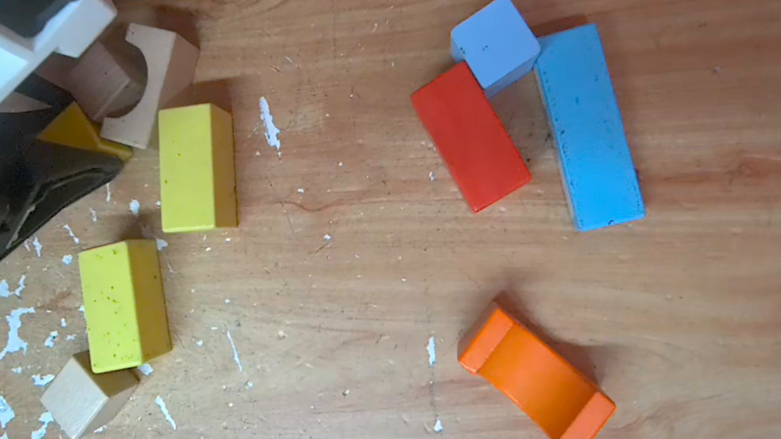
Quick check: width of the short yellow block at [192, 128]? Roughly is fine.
Just about 4 cm.
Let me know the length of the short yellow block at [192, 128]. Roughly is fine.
6 cm, roughly.
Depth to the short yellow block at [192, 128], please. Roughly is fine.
Estimated at 28 cm.
